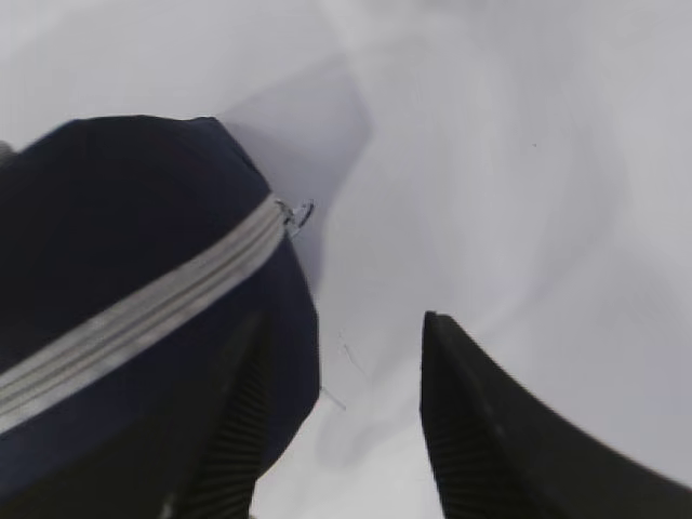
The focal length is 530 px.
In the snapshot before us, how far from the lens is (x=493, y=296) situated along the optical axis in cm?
32.9

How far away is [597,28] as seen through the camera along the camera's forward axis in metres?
0.331

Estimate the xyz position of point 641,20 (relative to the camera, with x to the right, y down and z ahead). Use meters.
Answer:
(0.180, -0.135, 0.328)

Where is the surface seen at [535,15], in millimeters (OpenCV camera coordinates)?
(118, -141, 336)

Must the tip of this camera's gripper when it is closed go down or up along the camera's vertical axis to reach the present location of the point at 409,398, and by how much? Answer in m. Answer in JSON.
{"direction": "down", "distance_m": 0.074}

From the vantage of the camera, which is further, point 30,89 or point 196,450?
point 30,89

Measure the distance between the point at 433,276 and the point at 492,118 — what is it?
0.106 meters

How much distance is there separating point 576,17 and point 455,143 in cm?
10.7

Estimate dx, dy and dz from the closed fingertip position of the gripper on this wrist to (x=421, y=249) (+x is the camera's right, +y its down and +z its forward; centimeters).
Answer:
(4.7, -2.0, 21.5)

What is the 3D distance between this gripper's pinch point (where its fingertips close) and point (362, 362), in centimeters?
22.3

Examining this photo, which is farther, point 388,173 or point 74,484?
point 388,173

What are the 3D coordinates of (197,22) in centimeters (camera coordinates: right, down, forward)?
(-10.3, -14.8, 36.3)

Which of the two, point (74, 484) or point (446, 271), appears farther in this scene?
point (446, 271)

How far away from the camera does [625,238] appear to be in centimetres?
32.2

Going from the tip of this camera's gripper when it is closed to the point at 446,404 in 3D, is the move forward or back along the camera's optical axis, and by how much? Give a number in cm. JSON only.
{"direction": "back", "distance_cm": 2.3}

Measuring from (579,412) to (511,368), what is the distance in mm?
46

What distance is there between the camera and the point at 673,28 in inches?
12.80

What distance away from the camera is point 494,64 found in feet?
1.107

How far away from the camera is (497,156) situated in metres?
0.334

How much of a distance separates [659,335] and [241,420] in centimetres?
30.4

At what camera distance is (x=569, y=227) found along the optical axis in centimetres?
32.6

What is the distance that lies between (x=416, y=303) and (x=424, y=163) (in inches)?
3.51

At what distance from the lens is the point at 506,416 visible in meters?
0.078

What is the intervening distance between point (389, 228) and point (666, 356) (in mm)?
180

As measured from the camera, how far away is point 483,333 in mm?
329
